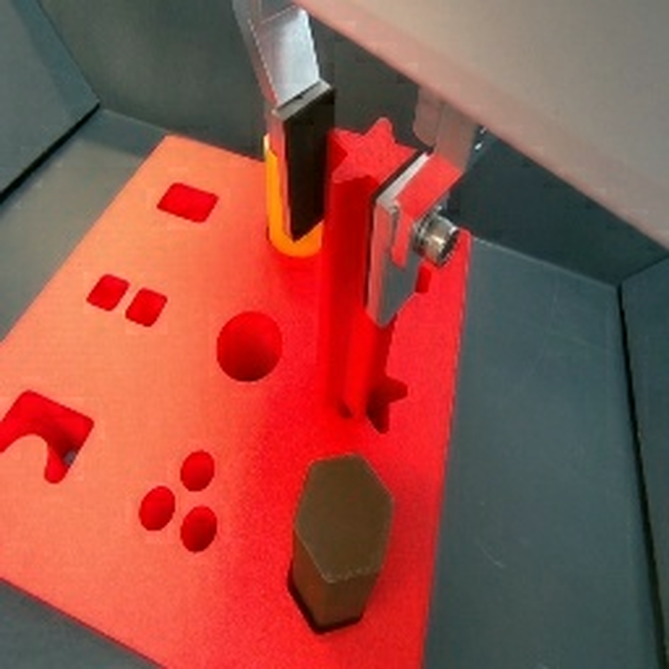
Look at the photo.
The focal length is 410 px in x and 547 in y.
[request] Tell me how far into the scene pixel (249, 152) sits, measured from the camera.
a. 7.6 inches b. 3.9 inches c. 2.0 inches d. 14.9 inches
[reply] d.
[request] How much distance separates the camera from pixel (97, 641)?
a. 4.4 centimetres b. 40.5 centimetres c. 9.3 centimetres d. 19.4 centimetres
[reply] d.
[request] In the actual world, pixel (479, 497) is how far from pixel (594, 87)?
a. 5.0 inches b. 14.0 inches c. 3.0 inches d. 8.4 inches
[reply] d.
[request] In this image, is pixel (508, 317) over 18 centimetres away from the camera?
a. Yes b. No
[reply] a.
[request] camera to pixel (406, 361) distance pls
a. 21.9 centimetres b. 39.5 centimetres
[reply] a.
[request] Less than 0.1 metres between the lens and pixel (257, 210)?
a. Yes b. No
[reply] b.
